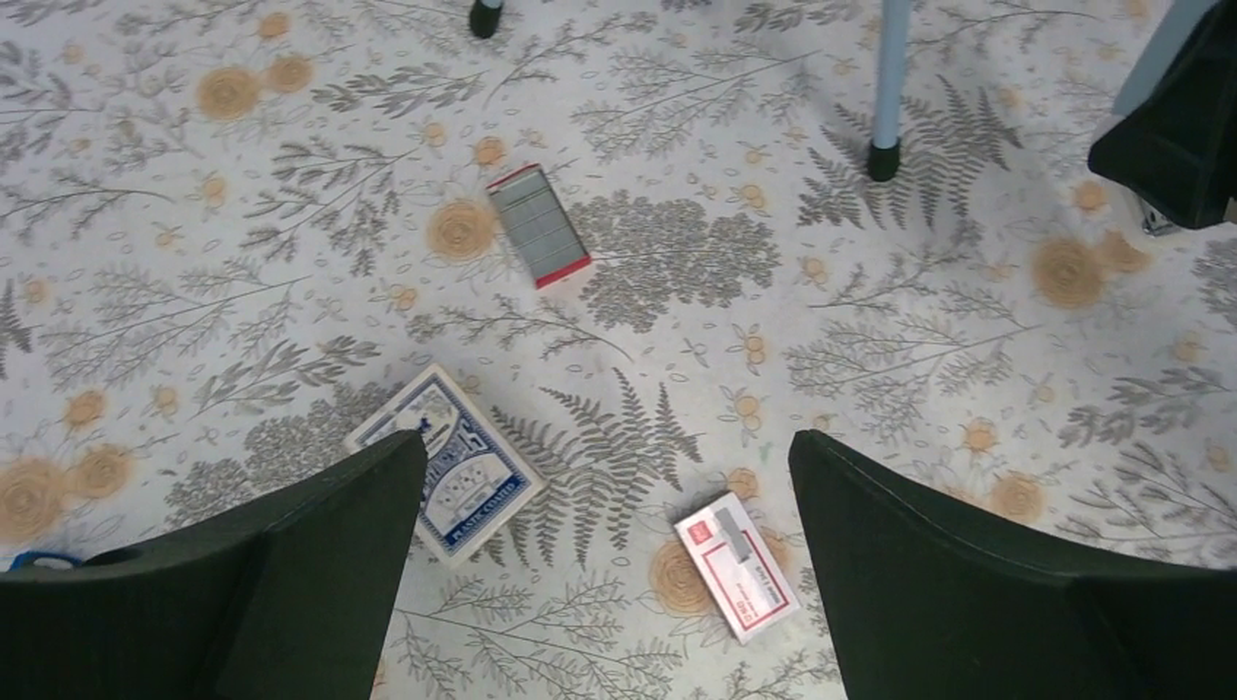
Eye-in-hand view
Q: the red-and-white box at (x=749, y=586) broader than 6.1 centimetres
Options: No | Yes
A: No
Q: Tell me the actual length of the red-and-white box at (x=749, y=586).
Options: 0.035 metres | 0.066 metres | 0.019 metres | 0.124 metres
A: 0.066 metres
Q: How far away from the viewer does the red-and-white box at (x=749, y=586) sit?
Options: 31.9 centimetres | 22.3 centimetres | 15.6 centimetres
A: 31.9 centimetres
